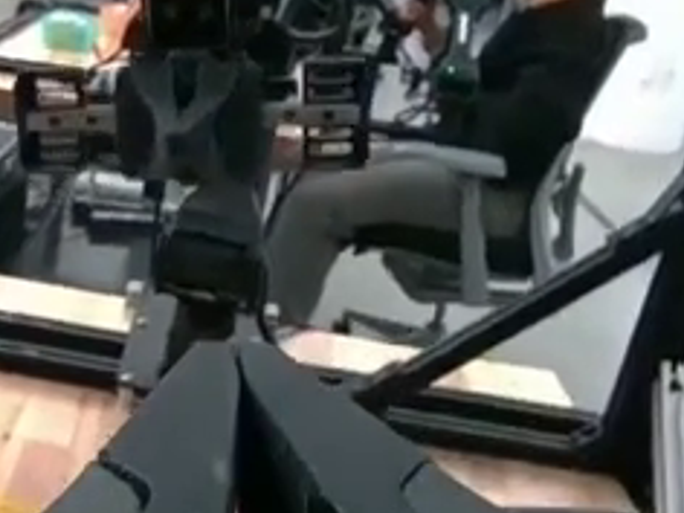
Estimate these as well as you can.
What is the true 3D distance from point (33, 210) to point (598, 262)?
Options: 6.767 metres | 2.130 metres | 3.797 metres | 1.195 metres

2.130 metres

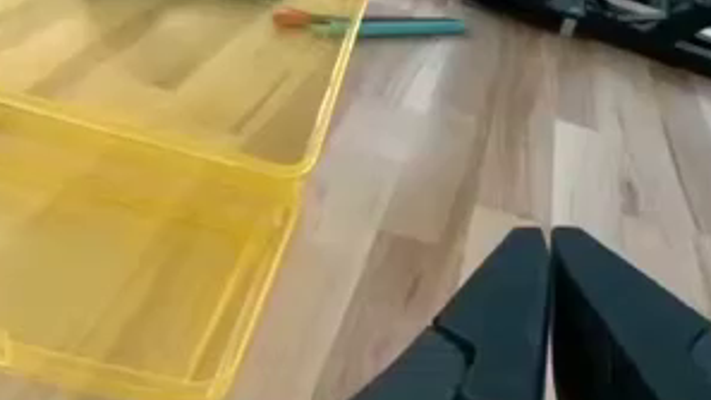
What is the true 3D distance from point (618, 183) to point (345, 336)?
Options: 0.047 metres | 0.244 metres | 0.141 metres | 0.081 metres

0.244 metres

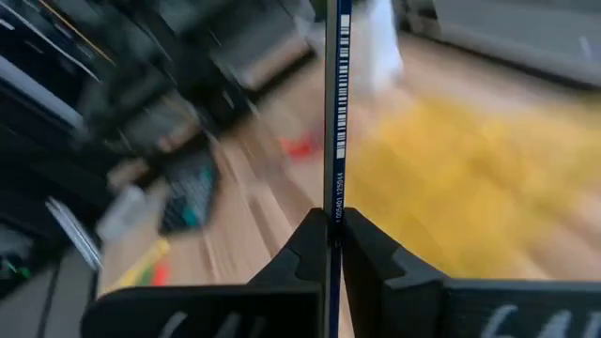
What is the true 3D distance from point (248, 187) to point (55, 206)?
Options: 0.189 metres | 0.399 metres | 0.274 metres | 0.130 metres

0.399 metres

